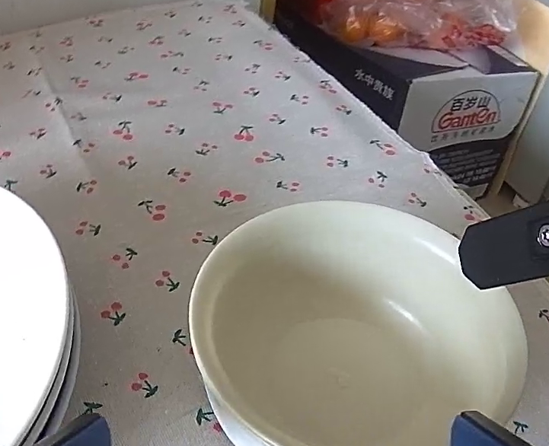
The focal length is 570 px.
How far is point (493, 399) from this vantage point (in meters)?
0.173

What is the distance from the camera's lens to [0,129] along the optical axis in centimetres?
33.6

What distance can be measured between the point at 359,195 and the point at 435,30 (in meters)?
0.433

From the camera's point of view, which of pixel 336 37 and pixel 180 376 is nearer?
pixel 180 376

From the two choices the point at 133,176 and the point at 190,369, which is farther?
the point at 133,176

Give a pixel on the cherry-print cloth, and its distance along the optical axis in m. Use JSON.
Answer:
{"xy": [164, 135], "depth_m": 0.346}

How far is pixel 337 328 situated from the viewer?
0.218m

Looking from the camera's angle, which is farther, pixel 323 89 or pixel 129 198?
pixel 323 89

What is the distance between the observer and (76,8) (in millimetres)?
485

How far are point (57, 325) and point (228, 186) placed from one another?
0.157 metres

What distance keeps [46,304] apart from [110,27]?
0.350 metres

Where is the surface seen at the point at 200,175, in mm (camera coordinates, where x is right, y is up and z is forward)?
(-42, 27, 319)

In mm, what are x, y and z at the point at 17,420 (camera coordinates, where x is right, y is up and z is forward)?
(-78, -58, 150)

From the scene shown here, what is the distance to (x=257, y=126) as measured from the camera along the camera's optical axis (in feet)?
1.192

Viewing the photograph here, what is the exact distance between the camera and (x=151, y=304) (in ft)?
0.804

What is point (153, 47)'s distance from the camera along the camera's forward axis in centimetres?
44.3

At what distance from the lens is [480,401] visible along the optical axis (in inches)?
7.05

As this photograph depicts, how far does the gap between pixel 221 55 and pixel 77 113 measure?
0.137 m

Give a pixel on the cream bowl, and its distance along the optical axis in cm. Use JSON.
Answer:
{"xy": [358, 333], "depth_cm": 21.7}
